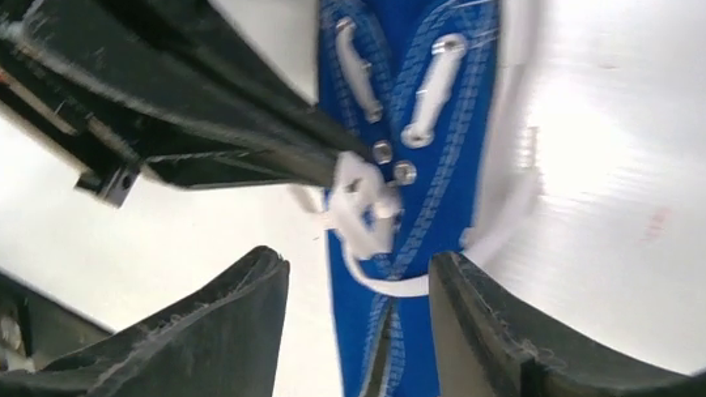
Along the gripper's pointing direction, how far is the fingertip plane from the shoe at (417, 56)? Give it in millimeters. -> 85 mm
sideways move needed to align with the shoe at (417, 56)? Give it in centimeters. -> right 2.1 cm
